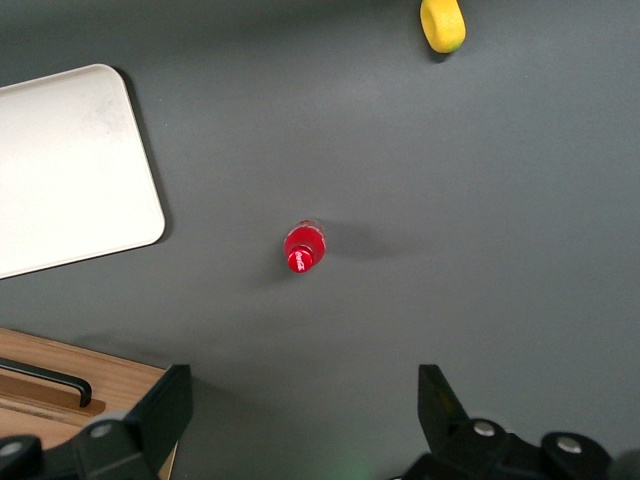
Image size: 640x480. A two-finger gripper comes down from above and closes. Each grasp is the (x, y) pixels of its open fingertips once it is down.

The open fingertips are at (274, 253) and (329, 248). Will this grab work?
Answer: Yes

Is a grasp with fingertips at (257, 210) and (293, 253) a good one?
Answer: No

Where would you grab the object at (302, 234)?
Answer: [[283, 243], [324, 255]]

